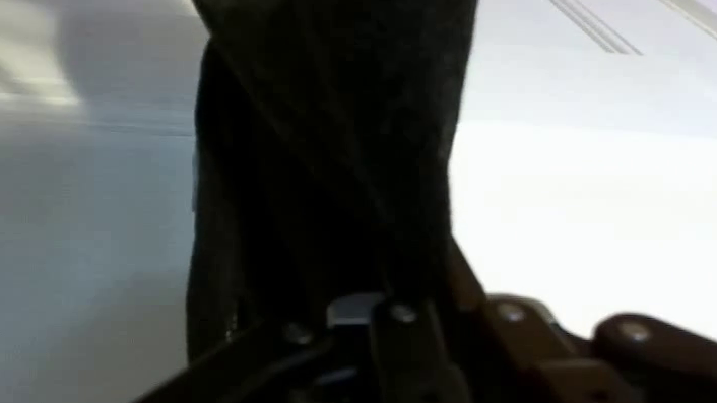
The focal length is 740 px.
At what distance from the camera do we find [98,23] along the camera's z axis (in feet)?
2.089

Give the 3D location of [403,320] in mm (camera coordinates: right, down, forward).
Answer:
(7, 20, 128)

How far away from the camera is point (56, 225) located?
423 mm

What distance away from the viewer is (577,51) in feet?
2.498

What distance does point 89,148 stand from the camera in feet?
1.615

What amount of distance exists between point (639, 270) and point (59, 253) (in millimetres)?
357

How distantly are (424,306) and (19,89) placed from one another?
0.466 m

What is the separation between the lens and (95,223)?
0.431 meters

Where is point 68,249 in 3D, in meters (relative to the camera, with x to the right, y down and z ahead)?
(-0.165, 0.027, 0.409)

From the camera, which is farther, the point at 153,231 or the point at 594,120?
the point at 594,120

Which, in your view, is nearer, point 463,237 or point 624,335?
point 624,335

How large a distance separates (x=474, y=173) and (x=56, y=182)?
0.297 meters

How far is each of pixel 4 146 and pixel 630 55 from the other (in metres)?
0.593

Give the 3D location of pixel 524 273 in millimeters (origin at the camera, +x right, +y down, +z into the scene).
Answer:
(101, 44, 473)

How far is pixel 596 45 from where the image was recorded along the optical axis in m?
0.798

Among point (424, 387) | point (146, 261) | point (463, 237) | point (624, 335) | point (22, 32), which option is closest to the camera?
point (424, 387)

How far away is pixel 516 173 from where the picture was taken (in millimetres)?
576

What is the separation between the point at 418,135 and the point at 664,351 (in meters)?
0.051

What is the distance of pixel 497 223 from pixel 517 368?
0.403 metres

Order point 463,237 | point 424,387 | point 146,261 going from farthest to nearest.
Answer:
1. point 463,237
2. point 146,261
3. point 424,387

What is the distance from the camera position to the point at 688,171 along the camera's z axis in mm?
622

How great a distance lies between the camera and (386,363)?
0.358ft
